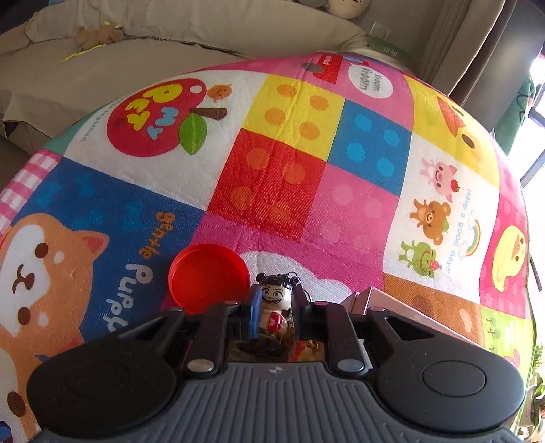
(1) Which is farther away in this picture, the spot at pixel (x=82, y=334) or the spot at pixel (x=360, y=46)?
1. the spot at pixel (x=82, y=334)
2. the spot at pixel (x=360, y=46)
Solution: 2.
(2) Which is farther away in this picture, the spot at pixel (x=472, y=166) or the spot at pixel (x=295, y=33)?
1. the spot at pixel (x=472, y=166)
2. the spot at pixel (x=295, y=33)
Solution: 2.
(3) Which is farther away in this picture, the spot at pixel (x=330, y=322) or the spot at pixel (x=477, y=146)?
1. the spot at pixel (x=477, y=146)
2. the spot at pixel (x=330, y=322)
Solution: 1.
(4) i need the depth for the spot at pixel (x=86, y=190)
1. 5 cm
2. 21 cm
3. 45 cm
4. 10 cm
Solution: 2.
